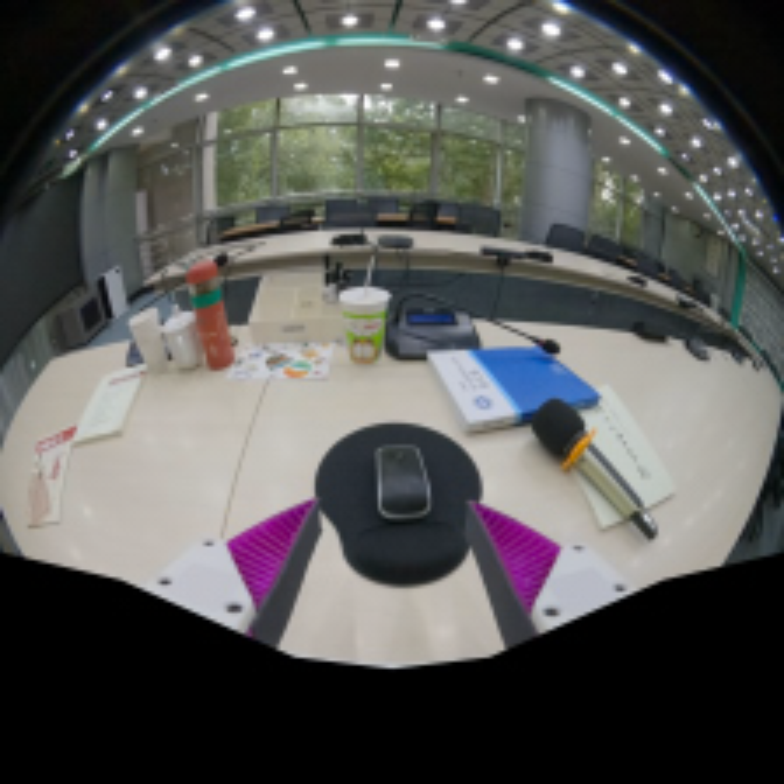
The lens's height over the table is 320mm.
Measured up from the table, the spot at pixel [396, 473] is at 30mm.
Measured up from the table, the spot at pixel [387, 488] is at 31mm.
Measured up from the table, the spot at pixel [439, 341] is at 28mm.
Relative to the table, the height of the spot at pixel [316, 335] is 16mm.
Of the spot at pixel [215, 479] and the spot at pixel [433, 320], the spot at pixel [215, 479] is lower.
